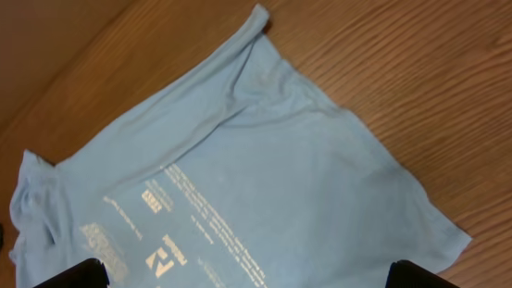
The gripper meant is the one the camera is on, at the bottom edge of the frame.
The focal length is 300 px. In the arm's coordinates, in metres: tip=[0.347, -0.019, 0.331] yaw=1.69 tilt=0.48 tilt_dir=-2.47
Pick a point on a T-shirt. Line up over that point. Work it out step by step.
T-shirt: pixel (242, 204)
Spot straight below the gripper: (311, 184)
Offset right in the image ≈ -0.103 m
Offset up in the image ≈ -0.033 m
Image right, in the arm's axes = (cos(yaw), sin(yaw)) = (cos(1.69), sin(1.69)) = (-0.119, 0.993)
Image up, in the arm's axes = (-sin(yaw), cos(yaw)) = (-0.993, -0.119)
Move = offset right × image right + offset up × image up = -0.103 × (-0.119, 0.993) + (-0.033) × (-0.993, -0.119) = (0.045, -0.098) m
Target = tip + move = (0.347, -0.019) + (0.045, -0.098) = (0.392, -0.117) m
Length of the move = √(0.045² + (-0.098)²) = 0.108 m
Lined up before moving (within 0.02 m)? 0.108 ≥ 0.02, so no
